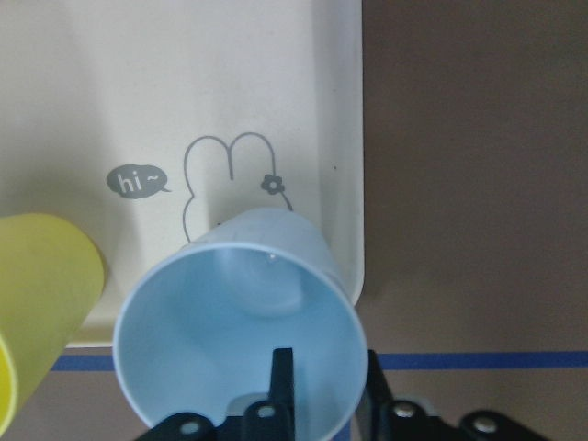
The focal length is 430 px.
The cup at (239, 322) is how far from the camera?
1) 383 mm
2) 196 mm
2
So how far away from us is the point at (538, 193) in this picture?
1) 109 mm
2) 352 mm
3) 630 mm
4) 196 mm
4
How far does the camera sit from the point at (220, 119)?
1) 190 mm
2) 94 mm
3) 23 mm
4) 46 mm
1
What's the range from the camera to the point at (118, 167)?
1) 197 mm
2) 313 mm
1
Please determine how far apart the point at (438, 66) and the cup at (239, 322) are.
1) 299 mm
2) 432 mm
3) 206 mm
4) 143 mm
4
